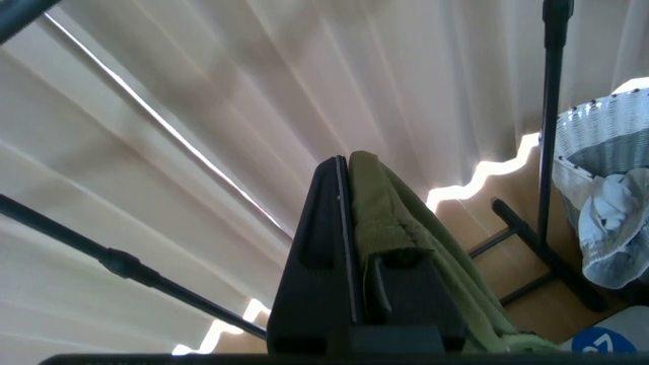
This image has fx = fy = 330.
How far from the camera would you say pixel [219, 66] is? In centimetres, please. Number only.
61.9

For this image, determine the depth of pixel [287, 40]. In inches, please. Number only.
24.9

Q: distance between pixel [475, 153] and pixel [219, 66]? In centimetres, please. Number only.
80.5

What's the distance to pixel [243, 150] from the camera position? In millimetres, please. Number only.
768

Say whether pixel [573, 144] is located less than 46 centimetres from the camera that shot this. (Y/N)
N

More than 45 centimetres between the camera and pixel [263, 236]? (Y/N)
Y

